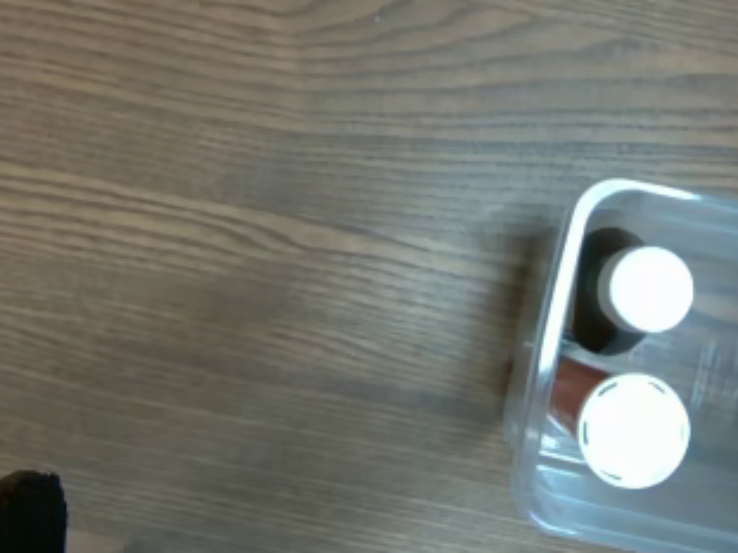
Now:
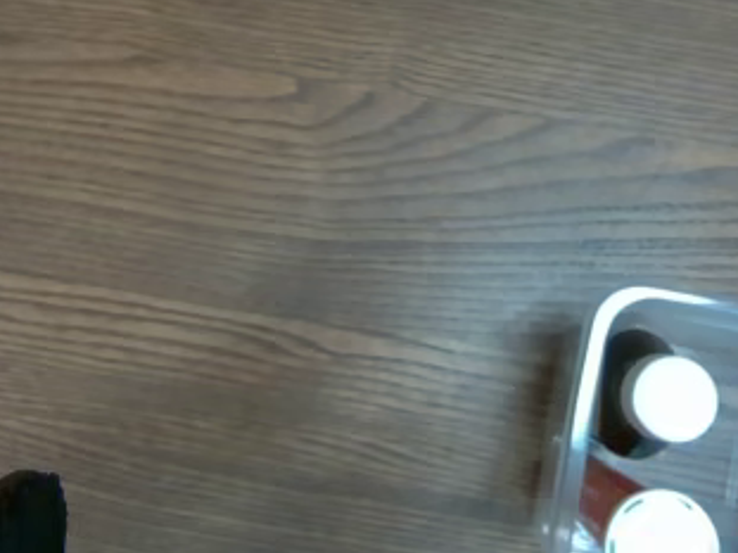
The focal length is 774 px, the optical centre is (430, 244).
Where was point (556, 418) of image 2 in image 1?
[529, 319]
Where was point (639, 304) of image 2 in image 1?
[619, 197]
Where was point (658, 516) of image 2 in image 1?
[630, 397]
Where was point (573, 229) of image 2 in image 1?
[553, 130]
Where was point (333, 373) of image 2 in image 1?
[304, 268]
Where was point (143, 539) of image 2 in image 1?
[108, 428]
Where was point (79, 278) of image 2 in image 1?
[41, 162]
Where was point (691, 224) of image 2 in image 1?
[673, 130]
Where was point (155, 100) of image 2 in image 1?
out of view
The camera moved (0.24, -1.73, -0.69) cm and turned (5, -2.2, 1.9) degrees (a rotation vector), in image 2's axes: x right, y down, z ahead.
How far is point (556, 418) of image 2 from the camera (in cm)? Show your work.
Same point in image 1: (529, 319)
Lens distortion: small
Corrected for the turn = (529, 319) rotated by (-5, 2.2, -1.9) degrees = (564, 385)
Shift in y = 385 − 418 = -33 px
Pixels from centre = 385 − 244 = 141 px
Depth = (focal length × move down − pixels from centre × move ahead) / shift = (774 × (-1.73) − 141 × (-0.69)) / (-33) = (-1339.02 − (-97.29)) / (-33) = -1241.73 / (-33) = 37.6 cm
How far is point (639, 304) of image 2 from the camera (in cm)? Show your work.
Same point in image 1: (619, 197)
Lens distortion: small
Corrected for the turn = (619, 197) rotated by (-5, 2.2, -1.9) degrees = (650, 258)
Shift in y = 258 − 304 = -46 px
Pixels from centre = 258 − 244 = 14 px
Depth = (focal length × move down − pixels from centre × move ahead) / shift = (774 × (-1.73) − 14 × (-0.69)) / (-46) = (-1339.02 − (-9.66)) / (-46) = -1329.36 / (-46) = 28.9 cm
